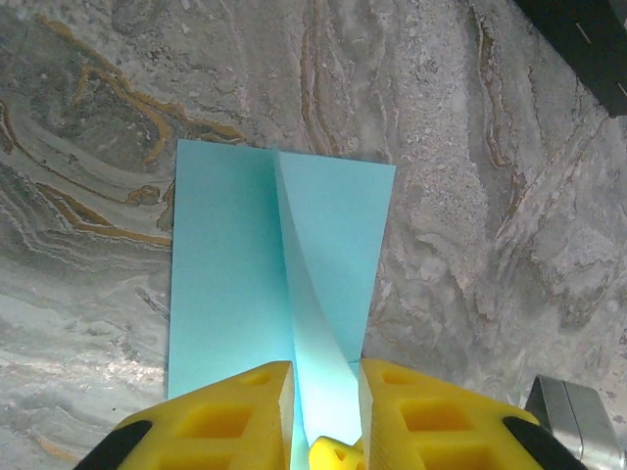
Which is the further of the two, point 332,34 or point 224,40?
point 332,34

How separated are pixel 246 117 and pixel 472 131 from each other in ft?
0.45

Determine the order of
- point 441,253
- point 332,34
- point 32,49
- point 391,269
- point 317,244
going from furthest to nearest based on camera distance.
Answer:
point 441,253 → point 391,269 → point 317,244 → point 332,34 → point 32,49

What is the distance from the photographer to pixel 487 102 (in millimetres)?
215

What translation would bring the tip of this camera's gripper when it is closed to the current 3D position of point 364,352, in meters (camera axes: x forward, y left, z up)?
(0.114, -0.024, -0.028)

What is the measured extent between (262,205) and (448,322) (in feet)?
0.52

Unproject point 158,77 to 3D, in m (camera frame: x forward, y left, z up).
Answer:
(0.117, 0.049, 0.049)

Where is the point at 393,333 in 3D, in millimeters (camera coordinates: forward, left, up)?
(217, -42, -55)

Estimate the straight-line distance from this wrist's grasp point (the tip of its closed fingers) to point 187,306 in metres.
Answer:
0.07

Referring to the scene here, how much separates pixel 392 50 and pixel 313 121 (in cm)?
5.1

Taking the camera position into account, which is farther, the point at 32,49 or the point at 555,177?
the point at 555,177

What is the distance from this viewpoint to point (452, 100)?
0.20m

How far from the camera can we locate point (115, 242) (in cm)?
12.2

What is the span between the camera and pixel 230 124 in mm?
134

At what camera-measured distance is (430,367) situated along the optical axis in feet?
0.81

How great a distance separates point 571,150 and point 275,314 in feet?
0.86

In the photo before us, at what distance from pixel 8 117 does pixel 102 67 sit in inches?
1.08

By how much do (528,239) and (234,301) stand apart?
23.2 centimetres

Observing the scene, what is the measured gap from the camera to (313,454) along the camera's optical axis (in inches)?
7.41

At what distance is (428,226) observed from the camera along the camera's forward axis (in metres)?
0.21

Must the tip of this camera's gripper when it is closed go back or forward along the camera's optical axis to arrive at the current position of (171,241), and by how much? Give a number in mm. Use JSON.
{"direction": "forward", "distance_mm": 39}

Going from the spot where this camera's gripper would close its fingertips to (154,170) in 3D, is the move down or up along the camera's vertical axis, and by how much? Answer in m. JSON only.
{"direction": "up", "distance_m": 0.056}

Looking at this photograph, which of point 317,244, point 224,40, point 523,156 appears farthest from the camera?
point 523,156

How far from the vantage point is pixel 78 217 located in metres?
0.11

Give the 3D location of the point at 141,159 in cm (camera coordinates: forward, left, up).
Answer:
(12.0, 5.6, 2.4)

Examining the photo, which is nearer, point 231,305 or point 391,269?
point 231,305

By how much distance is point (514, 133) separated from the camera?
9.41 inches
